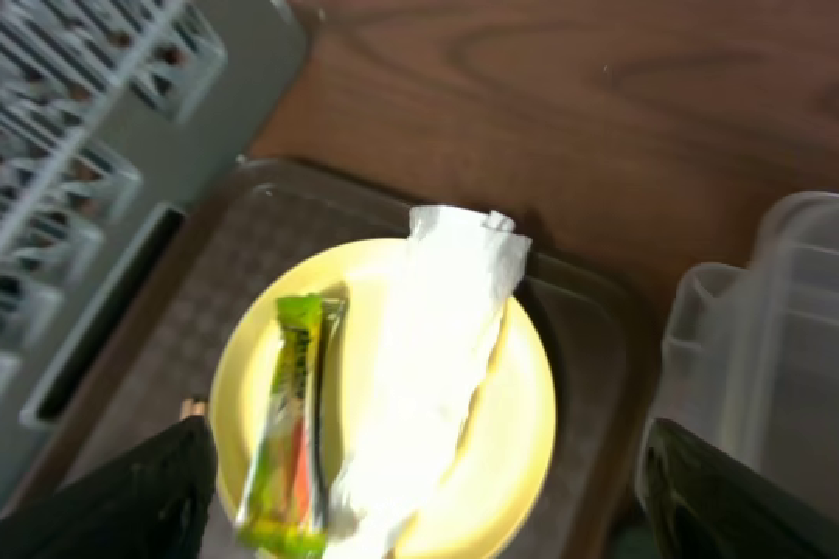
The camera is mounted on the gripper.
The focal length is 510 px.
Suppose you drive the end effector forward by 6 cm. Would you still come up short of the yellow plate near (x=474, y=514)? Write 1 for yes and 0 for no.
1
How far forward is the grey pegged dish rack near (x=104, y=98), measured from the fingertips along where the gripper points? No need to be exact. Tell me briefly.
Around 20 cm to go.
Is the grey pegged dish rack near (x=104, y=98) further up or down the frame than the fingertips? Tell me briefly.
The grey pegged dish rack near (x=104, y=98) is further up in the frame.
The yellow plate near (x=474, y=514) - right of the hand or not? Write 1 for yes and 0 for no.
1
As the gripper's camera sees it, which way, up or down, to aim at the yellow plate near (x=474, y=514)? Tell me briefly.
I'd say down.
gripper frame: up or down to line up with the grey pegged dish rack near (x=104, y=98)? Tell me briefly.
It's up in the gripper's frame.
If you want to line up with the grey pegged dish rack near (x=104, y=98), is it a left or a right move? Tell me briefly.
Left for the grey pegged dish rack near (x=104, y=98).
